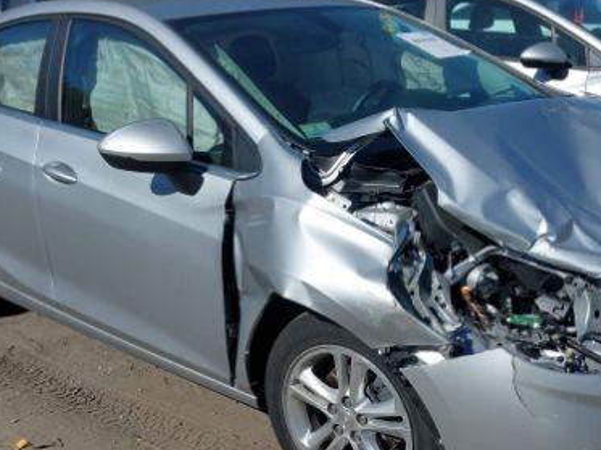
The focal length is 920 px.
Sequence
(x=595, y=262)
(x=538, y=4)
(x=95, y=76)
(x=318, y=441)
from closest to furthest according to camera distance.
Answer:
(x=595, y=262), (x=318, y=441), (x=95, y=76), (x=538, y=4)

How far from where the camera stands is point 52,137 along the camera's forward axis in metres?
4.04

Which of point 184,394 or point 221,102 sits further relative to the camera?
point 184,394

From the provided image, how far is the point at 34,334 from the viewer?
4.95 meters

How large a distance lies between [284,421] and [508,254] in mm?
1048

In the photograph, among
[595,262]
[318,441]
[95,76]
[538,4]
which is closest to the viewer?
[595,262]

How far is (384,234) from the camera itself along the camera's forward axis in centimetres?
290

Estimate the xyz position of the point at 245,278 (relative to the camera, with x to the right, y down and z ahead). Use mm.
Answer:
(-190, 186, 3228)

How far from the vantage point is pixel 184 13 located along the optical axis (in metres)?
3.89

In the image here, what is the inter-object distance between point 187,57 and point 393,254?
4.17ft

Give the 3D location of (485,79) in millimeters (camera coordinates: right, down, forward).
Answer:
(848, -663, 4220)

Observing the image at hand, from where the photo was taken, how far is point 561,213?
2815 millimetres

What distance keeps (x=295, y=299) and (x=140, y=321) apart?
943mm

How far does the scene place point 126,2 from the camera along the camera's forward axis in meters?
4.08

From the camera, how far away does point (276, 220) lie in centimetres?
313

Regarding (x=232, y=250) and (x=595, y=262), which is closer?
(x=595, y=262)

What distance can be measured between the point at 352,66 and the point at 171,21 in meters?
0.76

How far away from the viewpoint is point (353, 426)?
10.1ft

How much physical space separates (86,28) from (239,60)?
86cm

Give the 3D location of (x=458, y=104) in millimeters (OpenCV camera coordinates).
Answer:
(671, -512, 3917)

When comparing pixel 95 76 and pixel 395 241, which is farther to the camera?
pixel 95 76

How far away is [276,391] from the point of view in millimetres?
3250

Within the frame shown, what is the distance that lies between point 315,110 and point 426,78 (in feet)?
2.34
